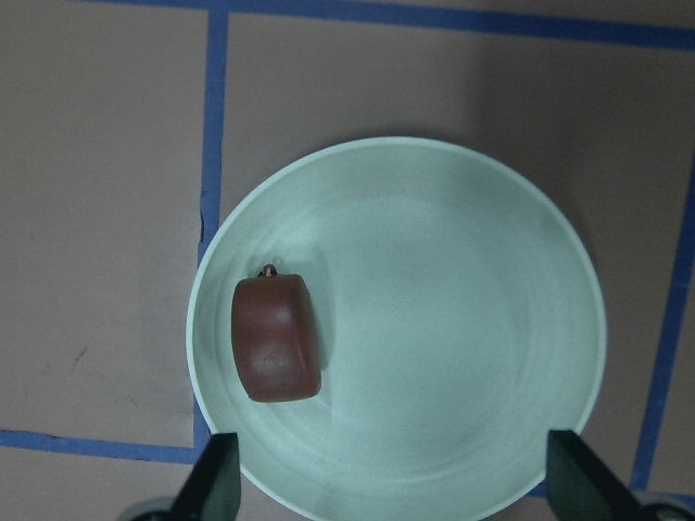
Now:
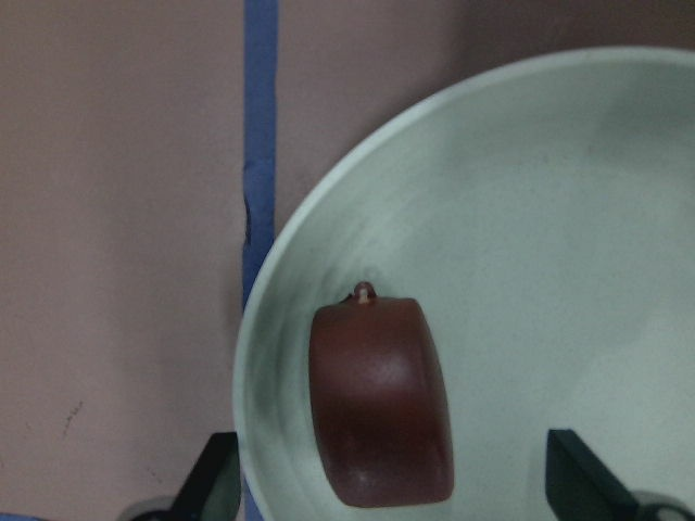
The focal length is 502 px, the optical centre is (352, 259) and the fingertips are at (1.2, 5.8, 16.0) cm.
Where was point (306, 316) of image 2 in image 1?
[235, 287]
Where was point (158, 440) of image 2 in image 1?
[136, 374]
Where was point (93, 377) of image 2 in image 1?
[95, 329]
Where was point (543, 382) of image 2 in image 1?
[384, 332]
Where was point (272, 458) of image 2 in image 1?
[209, 376]
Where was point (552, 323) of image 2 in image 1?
[387, 294]
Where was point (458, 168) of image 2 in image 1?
[327, 199]
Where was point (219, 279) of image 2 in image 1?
[183, 264]
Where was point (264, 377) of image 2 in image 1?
[206, 324]
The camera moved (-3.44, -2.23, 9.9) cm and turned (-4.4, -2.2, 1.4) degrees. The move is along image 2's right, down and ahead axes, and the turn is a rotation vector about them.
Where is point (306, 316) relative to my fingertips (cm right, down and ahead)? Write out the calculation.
Same point in image 1: (235, 287)
Lens distortion: small
Corrected for the turn = (235, 287) rotated by (4.4, 2.2, -1.4) degrees = (256, 251)
Parallax in y = 251 - 316 = -65 px
Pixels from centre = 251 - 259 = -8 px
Depth = (focal length * move down - pixels from centre * move ahead) / parallax = (502 * (-2.23) - (-8) * 9.9) / (-65) = (-1119.46 - (-79.2)) / (-65) = -1040.26 / (-65) = 16.0 cm
Right of the camera = (x - centre x) * depth / focal length = (306 - 352) * 16.0 / 502 = -1.5 cm
Down from the camera = (y - centre y) * depth / focal length = (316 - 259) * 16.0 / 502 = 1.8 cm
From the fingertips = (right, down, depth) - fingertips = (-1.5, 1.8, 16.0) - (1.2, 5.8, 16.0) = (-2.7, -4.0, 0.0) cm
Between the fingers? no
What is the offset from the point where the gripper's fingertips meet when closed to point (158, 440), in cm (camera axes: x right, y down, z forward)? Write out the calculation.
Same point in image 1: (136, 374)
Lens distortion: small
Corrected for the turn = (136, 374) rotated by (4.4, 2.2, -1.4) degrees = (164, 337)
Parallax in y = 337 - 440 = -103 px
Pixels from centre = 337 - 259 = 78 px
Depth = (focal length * move down - pixels from centre * move ahead) / parallax = (502 * (-2.23) - 78 * 9.9) / (-103) = (-1119.46 - 772.2) / (-103) = -1891.66 / (-103) = 18.4 cm
Right of the camera = (x - centre x) * depth / focal length = (158 - 352) * 18.4 / 502 = -7.1 cm
Down from the camera = (y - centre y) * depth / focal length = (440 - 259) * 18.4 / 502 = 6.6 cm
From the fingertips = (right, down, depth) - fingertips = (-7.1, 6.6, 18.4) - (1.2, 5.8, 16.0) = (-8.3, 0.8, 2.4) cm
Between the fingers? no
